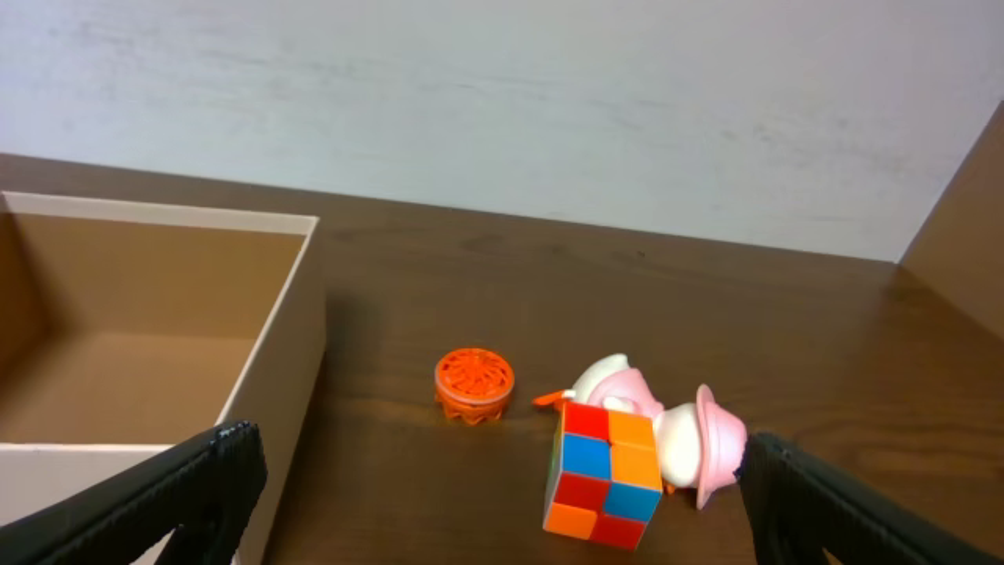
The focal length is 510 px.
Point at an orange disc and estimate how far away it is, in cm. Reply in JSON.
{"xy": [476, 385], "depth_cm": 32.6}
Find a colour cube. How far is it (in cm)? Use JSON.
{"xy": [609, 470], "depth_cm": 24.6}
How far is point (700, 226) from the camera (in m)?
0.625
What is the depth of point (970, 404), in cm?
41.3
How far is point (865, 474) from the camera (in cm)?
33.3
